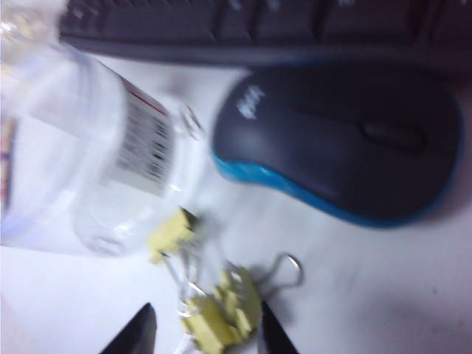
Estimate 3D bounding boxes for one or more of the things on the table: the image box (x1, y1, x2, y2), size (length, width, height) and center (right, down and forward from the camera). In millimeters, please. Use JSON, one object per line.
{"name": "black and blue computer mouse", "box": [212, 64, 462, 226], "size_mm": [81, 52, 37], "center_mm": [33, -12, 124]}

